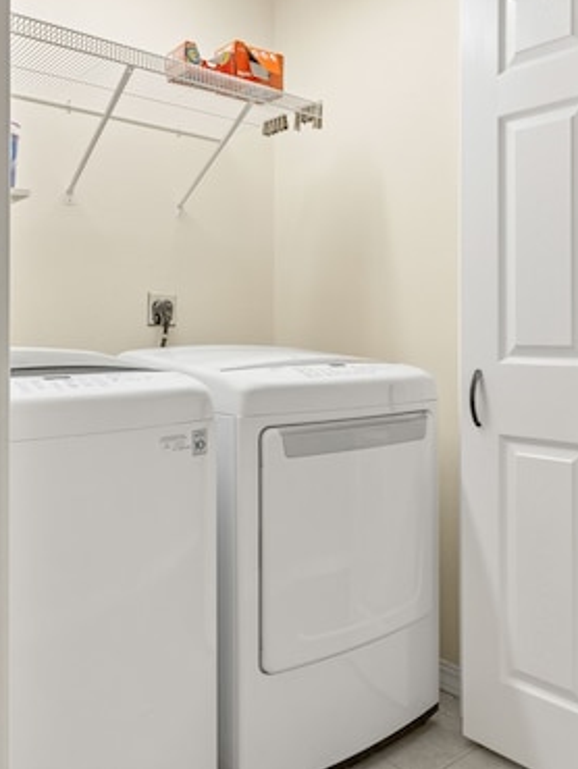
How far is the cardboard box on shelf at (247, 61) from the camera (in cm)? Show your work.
Endpoints: (211, 60), (283, 82)
Real size ≈ 24.2 cm
Size in the image = √((283 − 211)² + (82 − 60)²) = 75 px
Focal length ≈ 670 px
Depth = focal length × real size ÷ size in the image = 670 × 24.2 ÷ 75 = 216.2 cm
